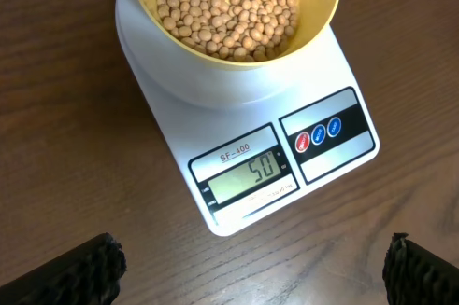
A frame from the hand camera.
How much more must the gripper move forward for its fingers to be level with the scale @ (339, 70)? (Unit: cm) 17.3 centimeters
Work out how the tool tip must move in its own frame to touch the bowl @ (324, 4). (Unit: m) 0.042 meters to the right, 0.071 meters up, 0.138 meters forward
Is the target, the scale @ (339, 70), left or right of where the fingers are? right
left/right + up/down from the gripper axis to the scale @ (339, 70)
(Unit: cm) 6.5 centimeters to the right, 2.3 centimeters up
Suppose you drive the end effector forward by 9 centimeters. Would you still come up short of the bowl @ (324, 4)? yes
